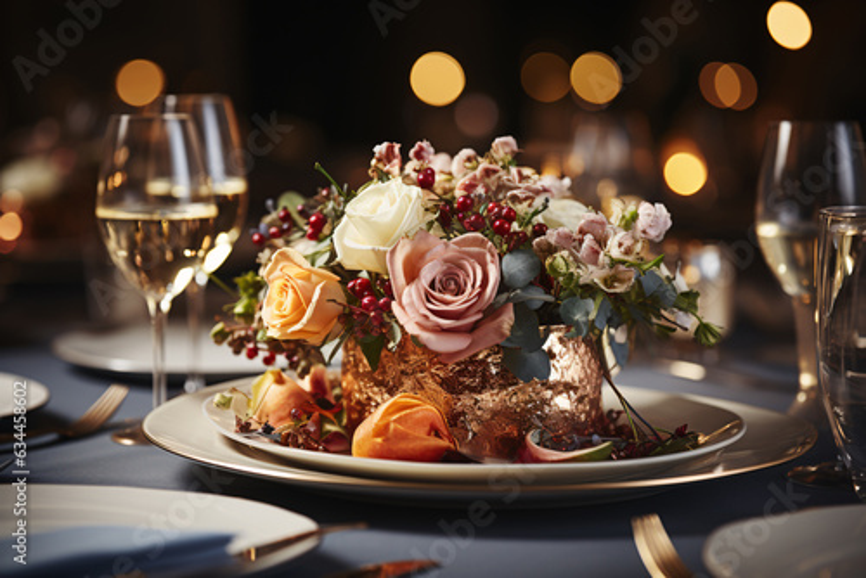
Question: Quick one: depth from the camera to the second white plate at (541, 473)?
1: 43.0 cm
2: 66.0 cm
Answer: 2

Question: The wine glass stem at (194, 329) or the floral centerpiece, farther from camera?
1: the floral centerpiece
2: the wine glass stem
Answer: 2

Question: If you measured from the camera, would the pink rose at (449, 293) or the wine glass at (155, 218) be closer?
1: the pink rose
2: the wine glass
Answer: 1

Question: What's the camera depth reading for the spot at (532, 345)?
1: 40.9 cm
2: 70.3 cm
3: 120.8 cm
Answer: 2

